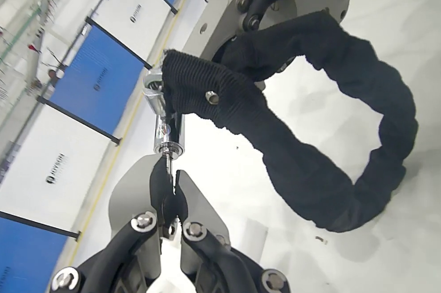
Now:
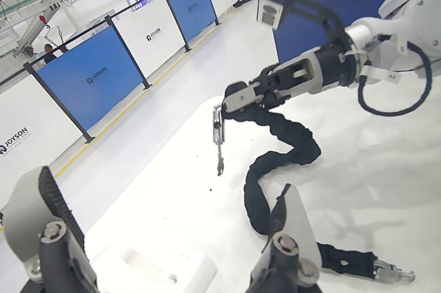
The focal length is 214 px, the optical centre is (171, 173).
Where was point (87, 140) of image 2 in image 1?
[116, 143]
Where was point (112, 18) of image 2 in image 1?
[92, 17]
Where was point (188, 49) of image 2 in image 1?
[176, 11]
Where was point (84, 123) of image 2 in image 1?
[107, 129]
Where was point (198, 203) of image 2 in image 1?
[226, 164]
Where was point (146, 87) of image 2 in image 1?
[149, 69]
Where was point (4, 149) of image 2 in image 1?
[52, 178]
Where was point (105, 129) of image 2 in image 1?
[128, 126]
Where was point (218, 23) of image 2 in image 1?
out of view
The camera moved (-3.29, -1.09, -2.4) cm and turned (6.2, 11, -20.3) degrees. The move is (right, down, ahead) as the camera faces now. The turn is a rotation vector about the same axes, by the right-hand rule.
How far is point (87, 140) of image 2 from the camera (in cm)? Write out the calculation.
Same point in image 1: (116, 143)
Lens distortion: small
Corrected for the turn = (116, 143) rotated by (-6.2, -11, 20.3) degrees = (82, 139)
Parallax in x = 82 - 87 = -5 px, too small to triangulate
Depth ≈ 302.7 cm
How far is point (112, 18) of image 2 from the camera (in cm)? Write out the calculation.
Same point in image 1: (92, 17)
Lens distortion: too large to triangulate
Depth ≈ 312.0 cm
